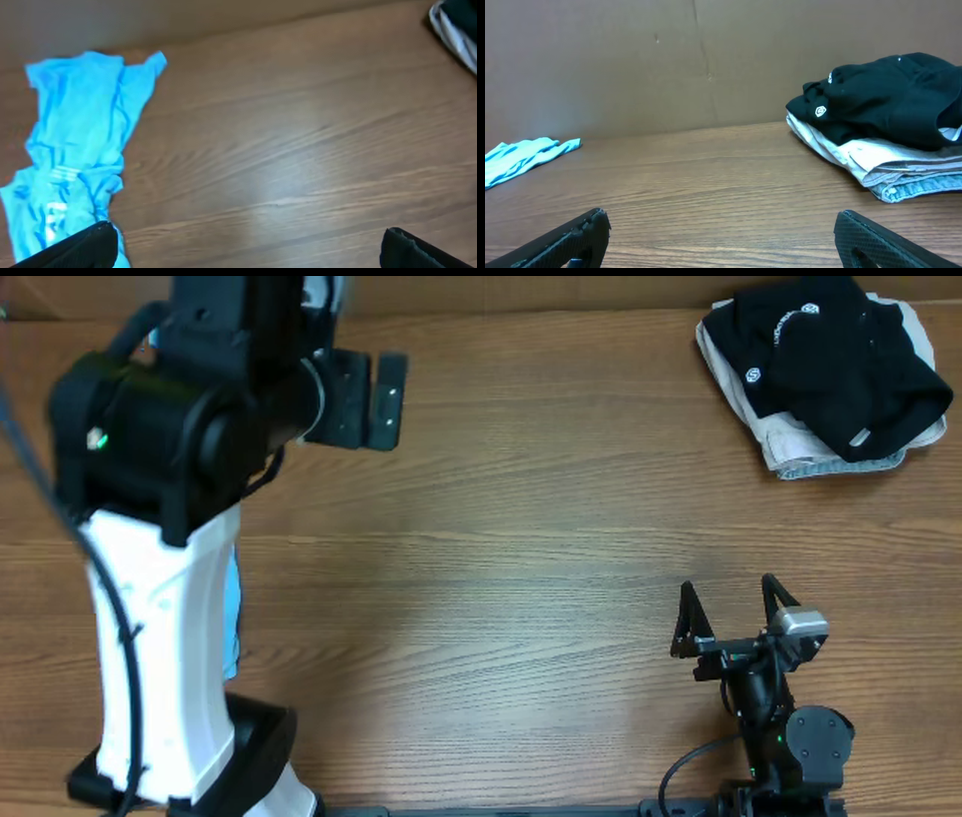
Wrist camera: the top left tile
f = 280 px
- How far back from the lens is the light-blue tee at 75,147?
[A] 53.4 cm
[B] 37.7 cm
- A
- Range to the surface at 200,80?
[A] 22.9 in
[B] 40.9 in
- A
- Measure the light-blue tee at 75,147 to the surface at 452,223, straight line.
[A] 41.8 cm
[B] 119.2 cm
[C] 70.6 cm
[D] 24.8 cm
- C
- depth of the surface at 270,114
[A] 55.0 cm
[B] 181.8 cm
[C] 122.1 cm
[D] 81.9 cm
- A
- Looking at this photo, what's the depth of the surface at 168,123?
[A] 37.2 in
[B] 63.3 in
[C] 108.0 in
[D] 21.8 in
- D
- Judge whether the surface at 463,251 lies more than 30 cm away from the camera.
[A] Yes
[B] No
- A
